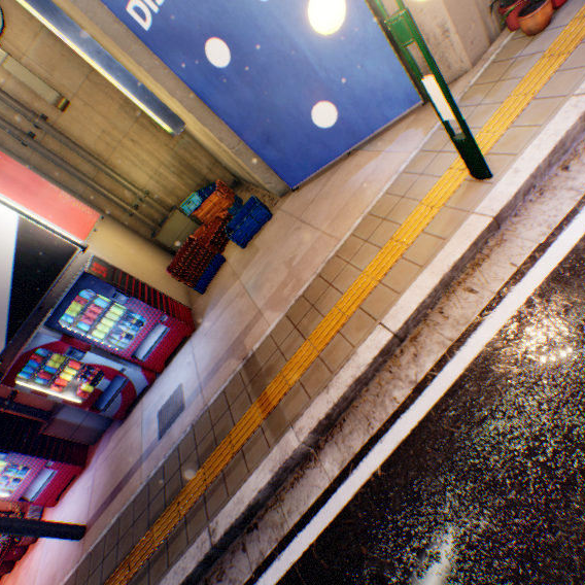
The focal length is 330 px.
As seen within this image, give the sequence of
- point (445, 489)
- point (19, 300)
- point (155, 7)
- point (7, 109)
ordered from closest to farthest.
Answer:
point (445, 489) < point (155, 7) < point (19, 300) < point (7, 109)

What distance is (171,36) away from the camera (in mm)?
4606

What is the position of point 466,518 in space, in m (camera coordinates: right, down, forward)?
(1.14, 1.49, 2.11)

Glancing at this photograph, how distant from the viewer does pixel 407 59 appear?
263cm

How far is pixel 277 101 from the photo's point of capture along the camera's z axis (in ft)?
16.5

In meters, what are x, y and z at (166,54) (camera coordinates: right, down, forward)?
(-1.79, -3.40, 4.80)

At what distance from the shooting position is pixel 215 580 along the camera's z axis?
10.7 feet

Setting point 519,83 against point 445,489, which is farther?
point 519,83

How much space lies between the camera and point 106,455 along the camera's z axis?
20.6ft

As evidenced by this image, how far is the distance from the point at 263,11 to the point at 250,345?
169 inches

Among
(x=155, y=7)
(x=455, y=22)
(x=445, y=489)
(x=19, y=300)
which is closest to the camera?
(x=445, y=489)

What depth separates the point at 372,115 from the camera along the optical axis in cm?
491

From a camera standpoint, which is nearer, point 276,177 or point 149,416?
point 149,416

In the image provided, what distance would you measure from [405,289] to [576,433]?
1.66 metres

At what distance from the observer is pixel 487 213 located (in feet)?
9.81

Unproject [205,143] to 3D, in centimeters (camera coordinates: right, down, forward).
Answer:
(-205, -353, 794)

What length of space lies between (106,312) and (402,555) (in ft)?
20.0

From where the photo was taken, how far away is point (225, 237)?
7614 mm

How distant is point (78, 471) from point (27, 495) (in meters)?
0.98

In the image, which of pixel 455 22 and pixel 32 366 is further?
pixel 32 366

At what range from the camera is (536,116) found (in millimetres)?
3182

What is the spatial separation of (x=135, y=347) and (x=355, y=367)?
4495mm

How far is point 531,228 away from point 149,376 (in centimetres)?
634
